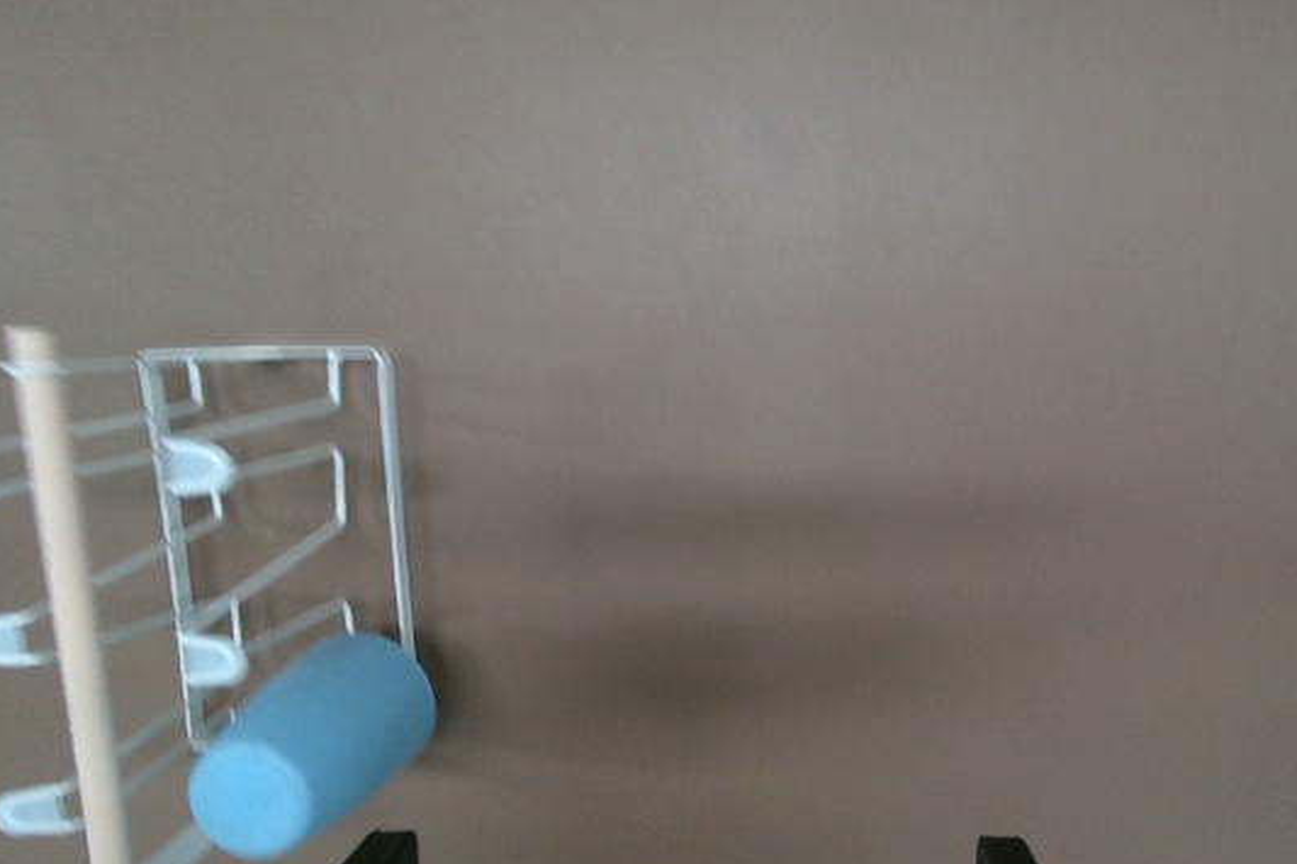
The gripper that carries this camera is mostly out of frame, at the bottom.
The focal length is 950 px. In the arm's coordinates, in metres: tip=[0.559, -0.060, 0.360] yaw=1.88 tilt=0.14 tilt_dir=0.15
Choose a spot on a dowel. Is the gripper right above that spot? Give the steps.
Dowel: pixel (71, 658)
Spot straight below the gripper: (757, 460)
Offset right in the picture ≈ -0.263 m
Offset up in the picture ≈ -0.042 m
Picture right, in the arm's axes = (cos(yaw), sin(yaw)) = (cos(1.88), sin(1.88)) = (-0.304, 0.953)
Picture up, in the arm's axes = (-sin(yaw), cos(yaw)) = (-0.953, -0.304)
Move = offset right * picture right + offset up * picture up = -0.263 * (-0.304, 0.953) + (-0.042) * (-0.953, -0.304) = (0.120, -0.238) m
Goal = tip + move = (0.559, -0.060) + (0.120, -0.238) = (0.679, -0.298) m
Length of the move = sqrt(0.120^2 + (-0.238)^2) = 0.267 m
Lined up (within 0.02 m)? 0.267 >= 0.02, so no
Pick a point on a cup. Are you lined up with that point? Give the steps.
Cup: pixel (312, 748)
Spot straight below the gripper: (757, 460)
Offset right in the picture ≈ -0.197 m
Offset up in the picture ≈ -0.103 m
Picture right, in the arm's axes = (cos(yaw), sin(yaw)) = (cos(1.88), sin(1.88)) = (-0.304, 0.953)
Picture up, in the arm's axes = (-sin(yaw), cos(yaw)) = (-0.953, -0.304)
Move = offset right * picture right + offset up * picture up = -0.197 * (-0.304, 0.953) + (-0.103) * (-0.953, -0.304) = (0.158, -0.156) m
Goal = tip + move = (0.559, -0.060) + (0.158, -0.156) = (0.717, -0.216) m
Length of the move = sqrt(0.158^2 + (-0.156)^2) = 0.222 m
Lined up (within 0.02 m)? 0.222 >= 0.02, so no
